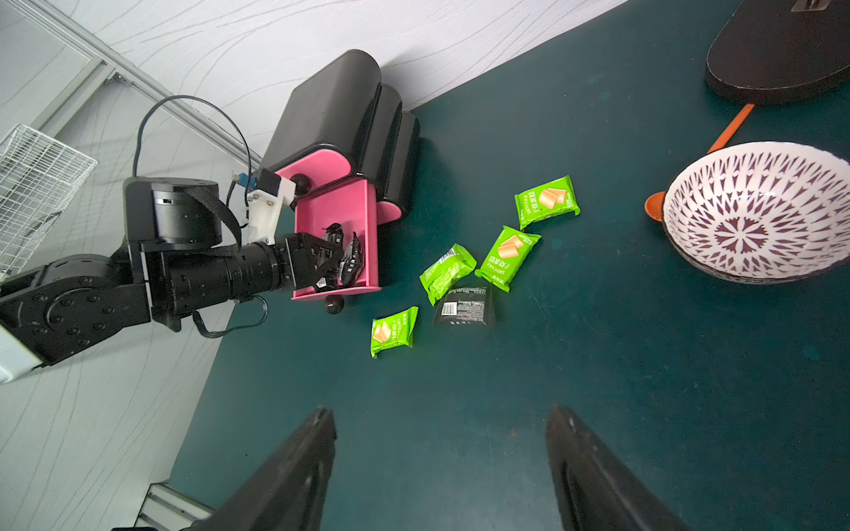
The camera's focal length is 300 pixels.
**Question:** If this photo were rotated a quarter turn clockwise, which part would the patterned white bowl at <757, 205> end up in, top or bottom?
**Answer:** bottom

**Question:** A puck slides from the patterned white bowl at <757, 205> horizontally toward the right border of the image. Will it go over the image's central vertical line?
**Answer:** no

